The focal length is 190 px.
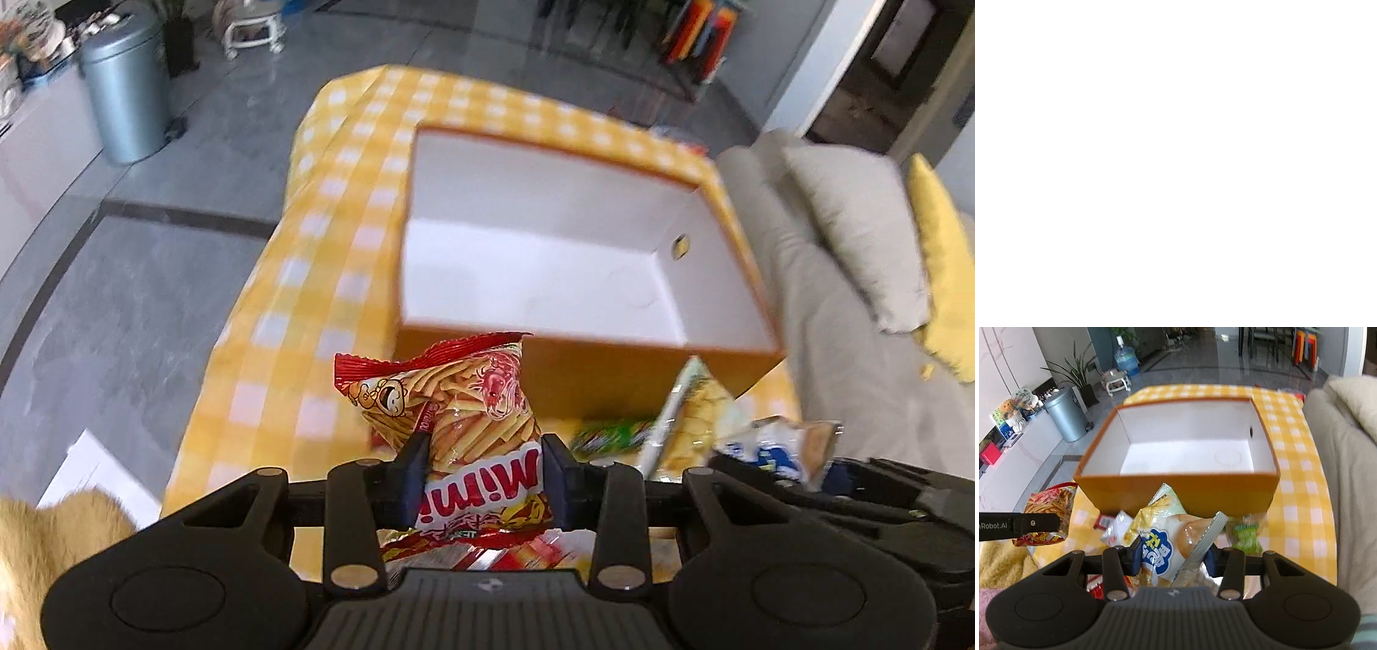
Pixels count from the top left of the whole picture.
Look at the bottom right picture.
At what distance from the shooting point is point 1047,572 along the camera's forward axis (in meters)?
0.063

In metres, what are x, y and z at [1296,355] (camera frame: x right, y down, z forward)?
(1.541, -1.752, 1.694)

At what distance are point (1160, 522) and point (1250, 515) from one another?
0.622 ft

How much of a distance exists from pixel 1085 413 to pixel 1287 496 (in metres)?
1.840

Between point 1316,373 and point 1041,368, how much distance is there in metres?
3.186

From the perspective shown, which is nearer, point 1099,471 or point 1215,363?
point 1099,471

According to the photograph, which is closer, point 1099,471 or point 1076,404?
point 1099,471

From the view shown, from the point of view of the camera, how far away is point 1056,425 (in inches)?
47.97

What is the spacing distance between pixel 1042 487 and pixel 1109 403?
1.017 m

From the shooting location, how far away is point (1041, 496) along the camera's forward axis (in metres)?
0.182

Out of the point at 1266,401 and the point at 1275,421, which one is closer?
the point at 1275,421

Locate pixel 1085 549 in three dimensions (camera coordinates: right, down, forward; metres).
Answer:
(-0.167, 0.111, 0.308)

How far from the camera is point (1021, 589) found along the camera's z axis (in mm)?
45

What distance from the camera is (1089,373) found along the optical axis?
1.792 meters

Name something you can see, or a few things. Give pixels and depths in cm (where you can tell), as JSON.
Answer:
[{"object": "orange box", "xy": [1177, 491]}, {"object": "blue label", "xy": [1161, 537], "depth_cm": 12.5}]

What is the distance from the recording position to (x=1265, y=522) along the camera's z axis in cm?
29.3

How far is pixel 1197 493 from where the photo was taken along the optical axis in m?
0.257

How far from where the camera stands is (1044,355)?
3.687 ft
